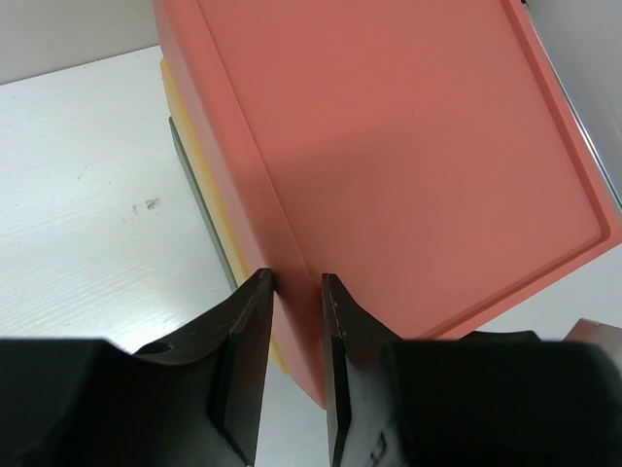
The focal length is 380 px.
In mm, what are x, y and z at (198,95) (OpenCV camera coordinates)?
(-43, -54, 145)

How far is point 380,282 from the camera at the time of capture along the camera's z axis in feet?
0.527

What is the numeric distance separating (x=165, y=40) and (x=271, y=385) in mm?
290

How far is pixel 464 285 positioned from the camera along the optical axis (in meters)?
0.173

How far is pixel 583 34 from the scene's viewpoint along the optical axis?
52.8cm

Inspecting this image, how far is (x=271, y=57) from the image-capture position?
15.7cm

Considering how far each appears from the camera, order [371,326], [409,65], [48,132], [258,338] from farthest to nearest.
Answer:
[48,132]
[409,65]
[258,338]
[371,326]

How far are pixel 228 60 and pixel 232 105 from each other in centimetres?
2.1

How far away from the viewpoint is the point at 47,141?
1.071 feet

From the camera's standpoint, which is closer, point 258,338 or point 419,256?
point 258,338

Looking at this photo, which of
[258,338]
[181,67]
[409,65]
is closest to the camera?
[258,338]

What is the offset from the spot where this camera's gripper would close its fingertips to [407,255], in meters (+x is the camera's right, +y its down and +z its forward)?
(0.048, -0.009, 0.017)

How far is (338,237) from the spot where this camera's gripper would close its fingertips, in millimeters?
25

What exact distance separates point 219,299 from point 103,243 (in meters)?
0.110

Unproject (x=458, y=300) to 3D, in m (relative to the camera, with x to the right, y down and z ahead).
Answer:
(0.066, 0.028, 0.172)

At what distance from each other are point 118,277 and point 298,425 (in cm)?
20.9

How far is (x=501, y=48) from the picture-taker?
0.195 m

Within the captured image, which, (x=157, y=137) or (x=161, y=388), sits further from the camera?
(x=157, y=137)

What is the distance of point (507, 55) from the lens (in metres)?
0.195

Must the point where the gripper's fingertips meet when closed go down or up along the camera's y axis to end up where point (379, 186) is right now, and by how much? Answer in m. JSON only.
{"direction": "up", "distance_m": 0.039}

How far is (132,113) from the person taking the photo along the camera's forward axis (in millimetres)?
350

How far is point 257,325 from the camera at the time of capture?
0.111 m

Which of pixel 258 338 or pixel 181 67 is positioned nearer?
pixel 258 338

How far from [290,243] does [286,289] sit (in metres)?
0.017

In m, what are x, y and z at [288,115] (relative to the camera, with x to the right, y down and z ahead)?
(-0.009, -0.050, 0.156)

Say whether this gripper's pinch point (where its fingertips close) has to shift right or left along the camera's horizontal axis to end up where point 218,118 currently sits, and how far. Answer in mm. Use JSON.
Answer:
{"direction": "left", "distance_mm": 29}

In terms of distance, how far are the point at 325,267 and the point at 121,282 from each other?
0.243 m
